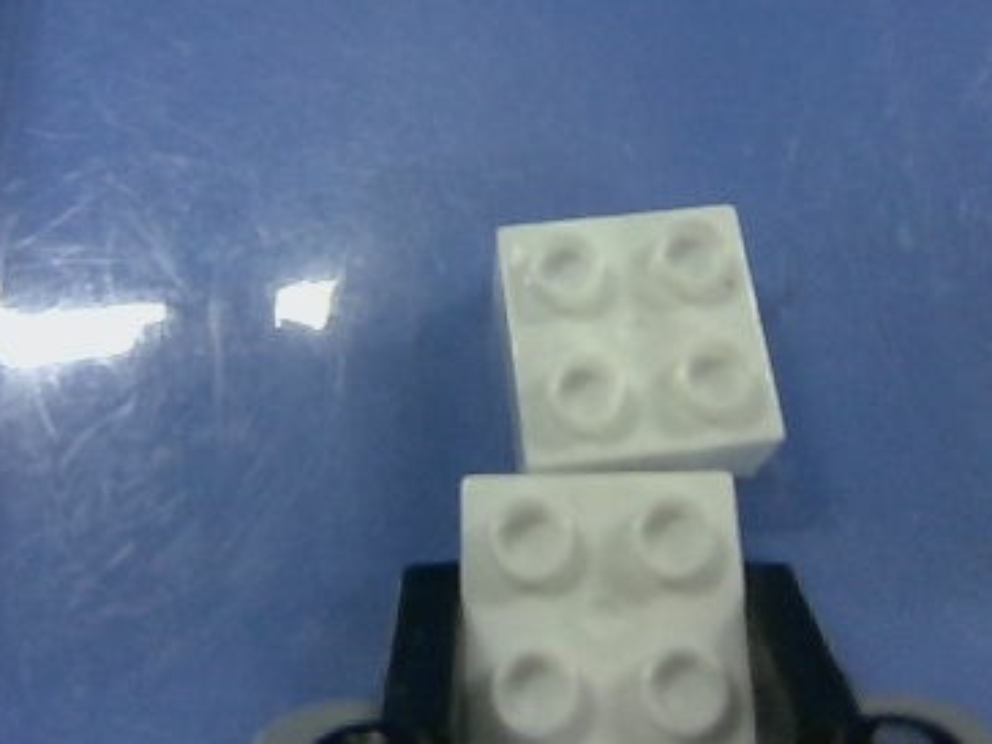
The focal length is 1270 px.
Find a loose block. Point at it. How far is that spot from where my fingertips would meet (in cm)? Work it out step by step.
Where the fingertips would meet: at (597, 644), depth: about 16.0 cm
Loose block: at (636, 333), depth: about 16.0 cm
Ahead = object depth - fingertip depth = 16.0 - 16.0 = 0.0 cm
Right of the fingertips: about 0.5 cm
Down from the fingertips: about -3.9 cm
Straight-line distance = sqrt(ahead^2 + right^2 + down^2) = sqrt(0.0^2 + 0.5^2 + (-3.9)^2) = 3.9 cm
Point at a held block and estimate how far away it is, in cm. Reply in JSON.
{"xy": [606, 611], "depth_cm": 14.2}
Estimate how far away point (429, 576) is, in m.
0.155
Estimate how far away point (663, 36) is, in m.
0.203
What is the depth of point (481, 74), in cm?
19.9
